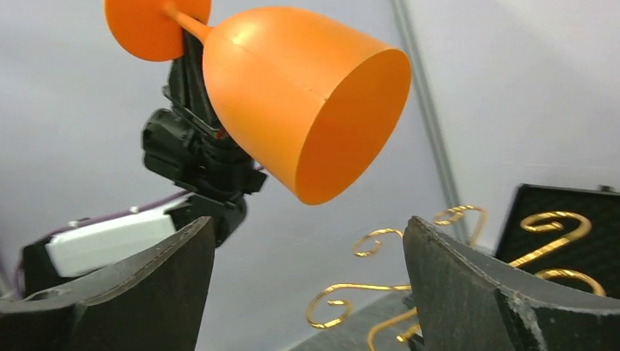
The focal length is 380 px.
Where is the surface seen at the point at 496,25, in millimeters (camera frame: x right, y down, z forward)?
(361, -289, 722)

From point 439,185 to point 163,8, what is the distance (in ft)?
2.987

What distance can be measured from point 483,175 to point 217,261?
0.658m

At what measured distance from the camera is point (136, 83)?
0.755 meters

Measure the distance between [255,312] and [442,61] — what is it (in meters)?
0.746

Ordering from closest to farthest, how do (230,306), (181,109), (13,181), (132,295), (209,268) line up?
(132,295) → (209,268) → (181,109) → (13,181) → (230,306)

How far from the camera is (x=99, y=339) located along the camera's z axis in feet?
0.223

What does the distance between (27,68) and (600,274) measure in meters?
1.051

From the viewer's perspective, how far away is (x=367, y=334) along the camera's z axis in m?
0.797

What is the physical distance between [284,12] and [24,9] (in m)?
0.743

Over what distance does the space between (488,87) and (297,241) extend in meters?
0.548

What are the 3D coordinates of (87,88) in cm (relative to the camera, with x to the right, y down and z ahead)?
(-43.0, -16.9, 72.7)

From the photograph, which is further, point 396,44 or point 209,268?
point 396,44

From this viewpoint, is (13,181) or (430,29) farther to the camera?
(430,29)

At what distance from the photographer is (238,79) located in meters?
0.176

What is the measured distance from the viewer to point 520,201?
748 mm

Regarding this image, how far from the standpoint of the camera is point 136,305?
0.082 meters

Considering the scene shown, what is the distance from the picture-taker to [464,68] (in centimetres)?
83.2

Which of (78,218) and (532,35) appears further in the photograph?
(78,218)

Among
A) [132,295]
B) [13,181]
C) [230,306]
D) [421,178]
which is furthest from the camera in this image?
[421,178]

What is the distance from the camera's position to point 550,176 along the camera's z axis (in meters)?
0.730

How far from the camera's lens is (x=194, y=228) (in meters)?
0.127

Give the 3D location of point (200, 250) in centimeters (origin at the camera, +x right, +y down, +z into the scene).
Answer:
(-3.7, 2.6, 12.7)
